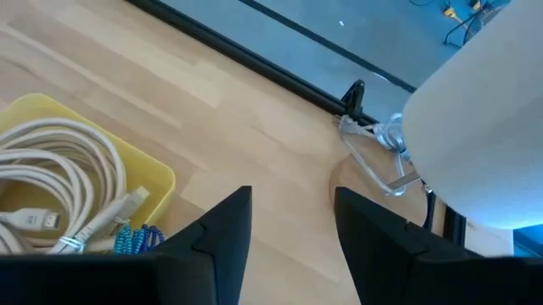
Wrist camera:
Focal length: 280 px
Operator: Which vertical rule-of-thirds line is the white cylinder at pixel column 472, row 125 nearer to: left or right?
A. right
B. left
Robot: A
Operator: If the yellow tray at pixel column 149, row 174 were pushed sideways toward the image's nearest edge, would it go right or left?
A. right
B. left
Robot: B
